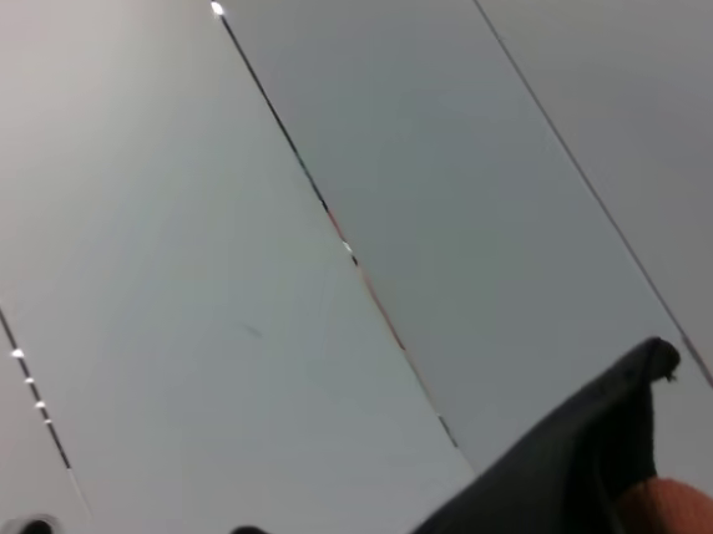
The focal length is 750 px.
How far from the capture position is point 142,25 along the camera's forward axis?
3.103 feet

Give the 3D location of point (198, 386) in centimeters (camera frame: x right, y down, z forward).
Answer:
(-17.8, 13.5, 85.4)

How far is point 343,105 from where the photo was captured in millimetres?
858

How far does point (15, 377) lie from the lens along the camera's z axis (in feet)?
2.589

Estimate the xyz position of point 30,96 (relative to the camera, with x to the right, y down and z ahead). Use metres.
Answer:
(-0.379, -0.199, 0.882)

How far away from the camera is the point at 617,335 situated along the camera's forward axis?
2.230 feet

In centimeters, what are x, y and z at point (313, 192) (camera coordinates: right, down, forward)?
(-5.6, -9.8, 98.1)

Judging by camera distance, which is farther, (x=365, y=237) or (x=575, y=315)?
(x=365, y=237)

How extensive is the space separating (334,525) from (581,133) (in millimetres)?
511

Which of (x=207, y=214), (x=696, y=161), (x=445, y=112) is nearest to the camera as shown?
(x=696, y=161)

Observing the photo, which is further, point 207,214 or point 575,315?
point 207,214

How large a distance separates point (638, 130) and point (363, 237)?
39.1 cm

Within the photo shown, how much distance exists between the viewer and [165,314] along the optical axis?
865mm

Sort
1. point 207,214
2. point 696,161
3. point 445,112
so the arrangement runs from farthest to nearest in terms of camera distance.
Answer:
point 207,214
point 445,112
point 696,161

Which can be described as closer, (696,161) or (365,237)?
(696,161)

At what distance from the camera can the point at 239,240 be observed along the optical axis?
0.925m

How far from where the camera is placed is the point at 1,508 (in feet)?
2.453

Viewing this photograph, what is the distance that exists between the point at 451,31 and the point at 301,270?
1.186 ft

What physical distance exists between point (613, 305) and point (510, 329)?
0.450 feet

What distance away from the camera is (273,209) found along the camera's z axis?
95.3cm

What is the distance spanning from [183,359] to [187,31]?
42.1 centimetres

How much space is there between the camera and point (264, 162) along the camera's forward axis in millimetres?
966

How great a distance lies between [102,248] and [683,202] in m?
0.607
